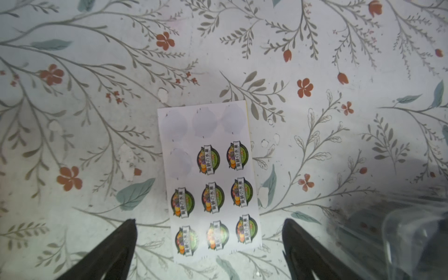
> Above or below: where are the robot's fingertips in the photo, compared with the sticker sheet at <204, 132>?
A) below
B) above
A
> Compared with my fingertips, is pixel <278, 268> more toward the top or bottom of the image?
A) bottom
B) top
A
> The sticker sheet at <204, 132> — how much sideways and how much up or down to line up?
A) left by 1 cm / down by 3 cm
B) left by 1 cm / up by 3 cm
B
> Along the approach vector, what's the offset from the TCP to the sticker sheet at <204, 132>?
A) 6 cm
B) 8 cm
A
